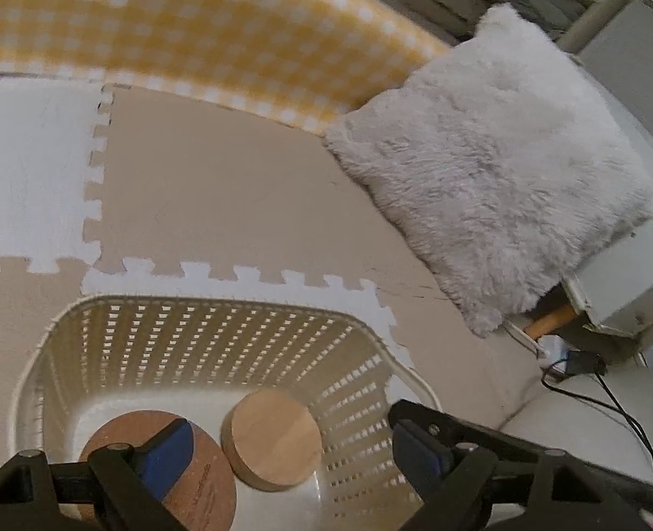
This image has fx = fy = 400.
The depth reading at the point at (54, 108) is 34 centimetres.
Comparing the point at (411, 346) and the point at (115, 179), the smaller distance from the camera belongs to the point at (115, 179).
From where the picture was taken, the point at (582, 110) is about 41 centimetres away.
